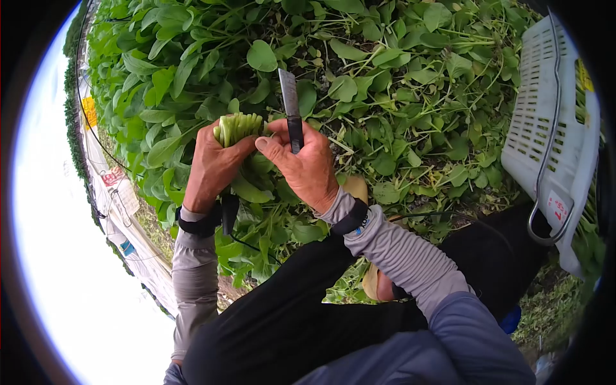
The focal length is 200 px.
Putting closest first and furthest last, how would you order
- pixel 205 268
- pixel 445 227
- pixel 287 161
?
pixel 287 161 → pixel 205 268 → pixel 445 227

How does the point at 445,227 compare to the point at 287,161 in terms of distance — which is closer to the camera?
the point at 287,161

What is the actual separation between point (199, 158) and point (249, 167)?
10.5cm

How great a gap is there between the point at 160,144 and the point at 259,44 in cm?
29.6

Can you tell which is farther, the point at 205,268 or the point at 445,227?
the point at 445,227

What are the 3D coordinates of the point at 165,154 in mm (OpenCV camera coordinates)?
(-331, -86, 349)

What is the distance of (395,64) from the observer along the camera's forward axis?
0.883 ft

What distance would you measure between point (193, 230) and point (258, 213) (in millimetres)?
147

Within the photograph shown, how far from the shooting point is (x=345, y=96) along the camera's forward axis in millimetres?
365

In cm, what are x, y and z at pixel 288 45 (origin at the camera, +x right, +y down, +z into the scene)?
(-5.2, -33.4, 35.2)

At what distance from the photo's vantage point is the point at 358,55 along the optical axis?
11.79 inches

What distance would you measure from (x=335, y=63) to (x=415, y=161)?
0.872 ft

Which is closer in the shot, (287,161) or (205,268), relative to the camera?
(287,161)

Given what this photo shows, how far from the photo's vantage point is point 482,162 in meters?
0.317

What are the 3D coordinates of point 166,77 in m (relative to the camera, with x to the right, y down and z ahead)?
(-0.291, -0.231, 0.261)

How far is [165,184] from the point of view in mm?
377

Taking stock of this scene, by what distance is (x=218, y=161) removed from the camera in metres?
0.232

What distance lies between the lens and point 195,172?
0.231 meters

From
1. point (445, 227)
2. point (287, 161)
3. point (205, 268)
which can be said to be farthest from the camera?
point (445, 227)

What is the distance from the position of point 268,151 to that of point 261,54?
0.199m

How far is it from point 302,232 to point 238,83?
16.40 inches

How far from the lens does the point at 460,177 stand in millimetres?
333

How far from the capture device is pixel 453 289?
0.661 feet
